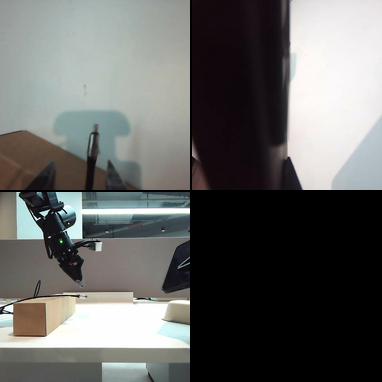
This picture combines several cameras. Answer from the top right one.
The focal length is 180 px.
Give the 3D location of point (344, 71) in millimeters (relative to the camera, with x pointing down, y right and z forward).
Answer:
(-36, 90, 279)

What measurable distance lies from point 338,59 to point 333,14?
133mm

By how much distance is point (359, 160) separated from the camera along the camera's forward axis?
0.201 metres

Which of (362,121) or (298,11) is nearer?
(362,121)

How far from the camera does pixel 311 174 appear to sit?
9.46 inches

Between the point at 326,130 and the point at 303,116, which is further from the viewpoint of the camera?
the point at 303,116

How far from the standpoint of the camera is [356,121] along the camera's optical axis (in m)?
0.225

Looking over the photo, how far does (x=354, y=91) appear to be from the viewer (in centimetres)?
24.8

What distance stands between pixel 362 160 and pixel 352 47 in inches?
6.95

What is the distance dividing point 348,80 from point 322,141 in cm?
9.6

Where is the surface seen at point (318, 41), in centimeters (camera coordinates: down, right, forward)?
(-11.1, 6.5, 37.0)

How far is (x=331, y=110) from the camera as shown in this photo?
0.263 metres

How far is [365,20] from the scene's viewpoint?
0.967 feet

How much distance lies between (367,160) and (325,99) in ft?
0.365

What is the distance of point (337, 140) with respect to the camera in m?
0.233

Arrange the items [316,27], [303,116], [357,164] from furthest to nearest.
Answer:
[316,27], [303,116], [357,164]

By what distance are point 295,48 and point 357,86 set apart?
0.729 feet

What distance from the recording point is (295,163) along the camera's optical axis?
0.884 ft

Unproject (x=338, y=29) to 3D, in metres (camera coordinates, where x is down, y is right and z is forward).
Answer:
(-0.123, 0.098, 0.337)

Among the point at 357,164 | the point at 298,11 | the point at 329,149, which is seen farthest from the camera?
the point at 298,11

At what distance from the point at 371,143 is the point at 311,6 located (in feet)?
1.292

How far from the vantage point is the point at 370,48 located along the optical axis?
261 mm

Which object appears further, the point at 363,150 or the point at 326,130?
the point at 326,130
